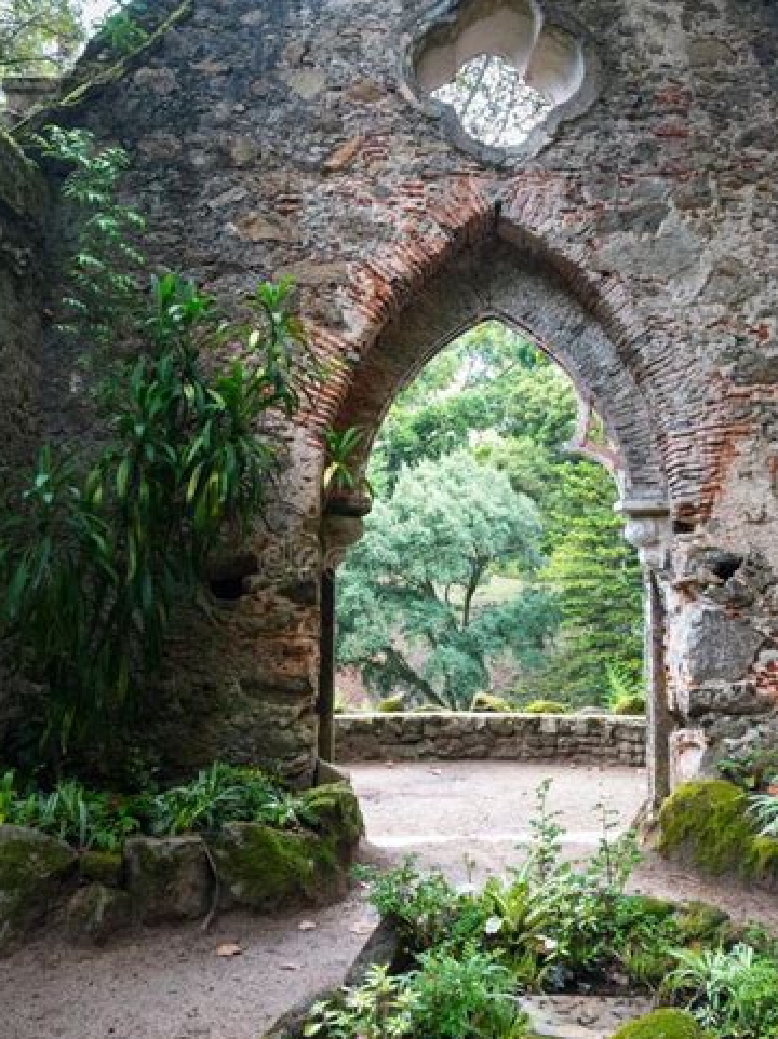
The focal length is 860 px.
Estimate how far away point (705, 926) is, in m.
3.041
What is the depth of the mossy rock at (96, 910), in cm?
346.3
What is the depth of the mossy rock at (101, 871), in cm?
357.2
